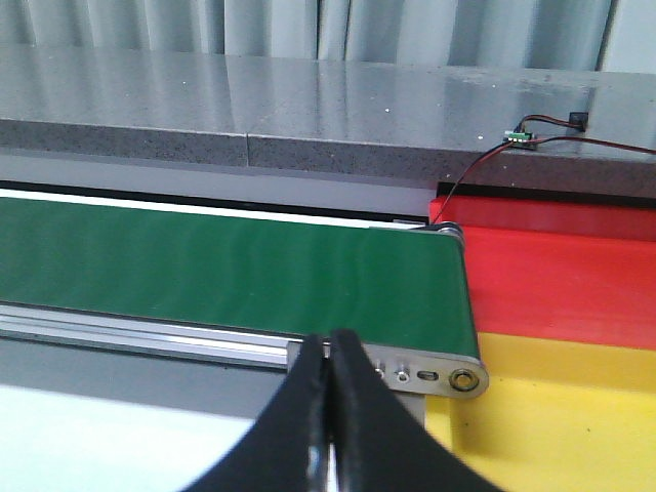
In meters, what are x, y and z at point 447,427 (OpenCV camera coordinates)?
(0.070, 0.110, 0.290)

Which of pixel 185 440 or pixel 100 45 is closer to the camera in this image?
pixel 185 440

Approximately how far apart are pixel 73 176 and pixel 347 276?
0.47 metres

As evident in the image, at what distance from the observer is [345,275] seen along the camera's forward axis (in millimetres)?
358

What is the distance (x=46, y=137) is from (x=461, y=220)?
0.51 m

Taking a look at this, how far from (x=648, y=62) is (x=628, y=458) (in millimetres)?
941

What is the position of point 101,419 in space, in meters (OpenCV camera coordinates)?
(-0.143, 0.119, 0.328)

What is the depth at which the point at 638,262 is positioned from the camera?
509mm

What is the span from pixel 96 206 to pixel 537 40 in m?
0.95

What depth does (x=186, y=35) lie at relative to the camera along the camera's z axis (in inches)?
46.25

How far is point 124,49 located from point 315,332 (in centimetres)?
105.2

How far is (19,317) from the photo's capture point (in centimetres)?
32.1

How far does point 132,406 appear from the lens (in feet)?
1.11

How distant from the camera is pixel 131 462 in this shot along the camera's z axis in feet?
0.98

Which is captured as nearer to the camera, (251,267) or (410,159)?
(251,267)

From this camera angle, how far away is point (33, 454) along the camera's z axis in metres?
0.30

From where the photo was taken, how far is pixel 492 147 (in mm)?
548

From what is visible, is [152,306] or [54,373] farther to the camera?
[54,373]

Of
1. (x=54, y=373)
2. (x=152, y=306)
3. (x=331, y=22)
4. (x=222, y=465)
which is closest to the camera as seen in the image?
(x=222, y=465)

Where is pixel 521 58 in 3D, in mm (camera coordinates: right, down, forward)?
(409, -365, 1060)

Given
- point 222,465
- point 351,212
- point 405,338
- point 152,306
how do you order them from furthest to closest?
point 351,212, point 152,306, point 405,338, point 222,465

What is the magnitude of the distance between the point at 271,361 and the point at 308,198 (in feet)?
1.09

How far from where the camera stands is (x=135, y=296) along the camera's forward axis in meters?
0.33
